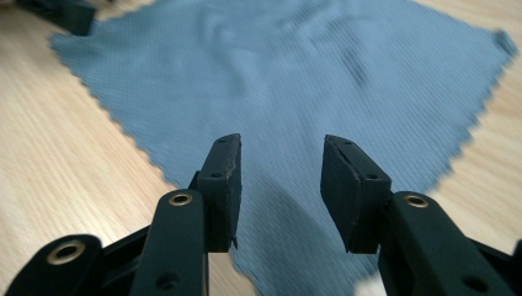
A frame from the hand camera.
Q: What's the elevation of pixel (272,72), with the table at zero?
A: 0.0 inches
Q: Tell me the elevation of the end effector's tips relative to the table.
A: 0.8 inches
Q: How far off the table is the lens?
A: 4.6 inches
